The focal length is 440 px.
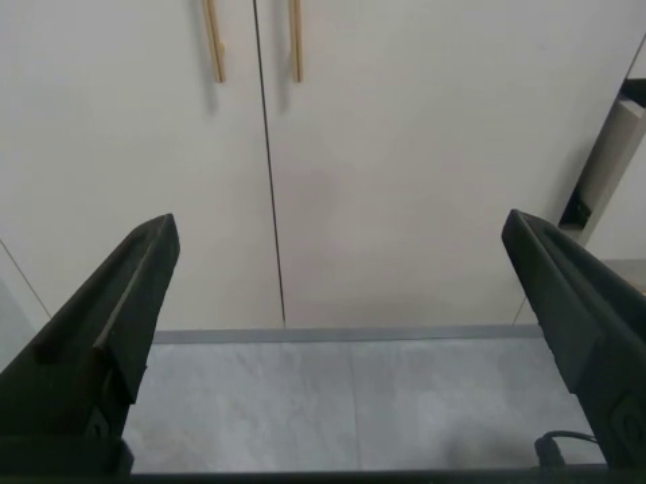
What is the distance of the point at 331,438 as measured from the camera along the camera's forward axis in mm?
709

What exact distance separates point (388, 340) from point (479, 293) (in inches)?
7.43

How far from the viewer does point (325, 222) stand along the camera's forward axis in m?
0.62

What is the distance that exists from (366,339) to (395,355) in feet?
0.19

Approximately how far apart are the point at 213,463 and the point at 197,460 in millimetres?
26

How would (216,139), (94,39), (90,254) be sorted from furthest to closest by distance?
(90,254), (216,139), (94,39)

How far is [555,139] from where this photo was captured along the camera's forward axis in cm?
55.9

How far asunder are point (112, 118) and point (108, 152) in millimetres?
46

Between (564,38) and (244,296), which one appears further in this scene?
(244,296)

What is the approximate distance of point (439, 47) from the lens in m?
0.48

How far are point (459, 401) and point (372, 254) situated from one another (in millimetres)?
309

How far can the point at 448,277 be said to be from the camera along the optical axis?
70.7 cm

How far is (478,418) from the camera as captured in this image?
73.4 centimetres

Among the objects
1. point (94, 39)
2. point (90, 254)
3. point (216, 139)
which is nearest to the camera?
point (94, 39)

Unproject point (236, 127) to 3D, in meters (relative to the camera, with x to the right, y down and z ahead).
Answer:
(-0.103, -0.136, 0.523)

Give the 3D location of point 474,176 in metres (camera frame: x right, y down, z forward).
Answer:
(0.198, -0.086, 0.588)

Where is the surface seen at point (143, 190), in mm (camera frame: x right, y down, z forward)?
(-235, -68, 573)

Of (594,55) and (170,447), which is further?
(170,447)

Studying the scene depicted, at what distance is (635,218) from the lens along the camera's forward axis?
0.57 meters

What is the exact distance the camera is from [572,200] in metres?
0.63

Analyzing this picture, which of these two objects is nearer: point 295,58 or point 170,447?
point 295,58

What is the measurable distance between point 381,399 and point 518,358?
0.844 ft

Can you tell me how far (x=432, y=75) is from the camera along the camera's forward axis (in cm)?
49.8
